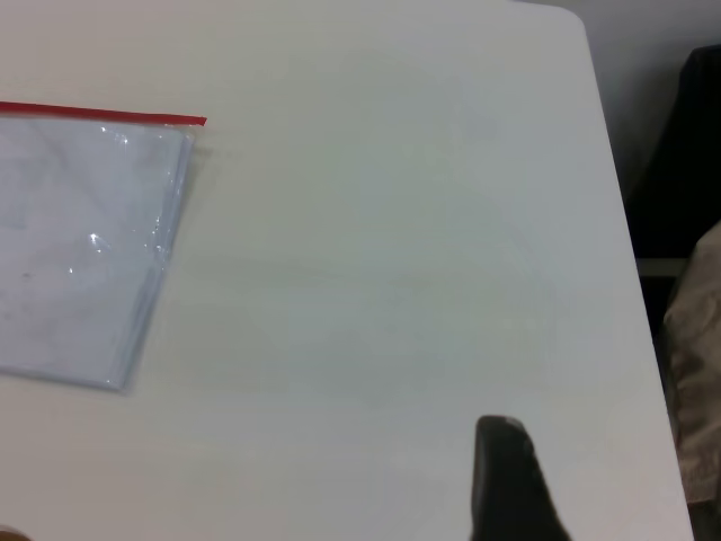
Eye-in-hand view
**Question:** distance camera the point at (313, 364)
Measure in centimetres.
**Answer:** Around 49.6 cm.

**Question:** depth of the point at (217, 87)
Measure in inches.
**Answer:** Approximately 24.2 in.

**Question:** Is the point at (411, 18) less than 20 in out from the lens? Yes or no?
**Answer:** No.

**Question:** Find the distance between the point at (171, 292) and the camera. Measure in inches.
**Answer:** 20.2 in from the camera.

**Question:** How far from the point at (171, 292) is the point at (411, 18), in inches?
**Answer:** roughly 14.7 in

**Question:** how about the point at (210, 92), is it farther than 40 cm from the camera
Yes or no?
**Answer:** Yes.

